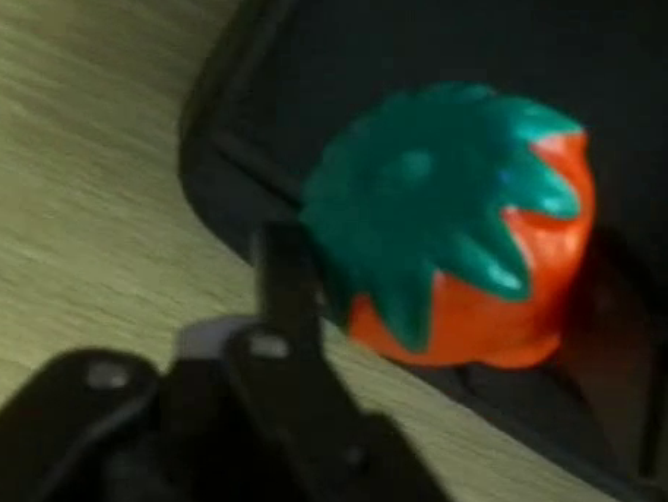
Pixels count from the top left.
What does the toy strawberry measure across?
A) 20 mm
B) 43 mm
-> B
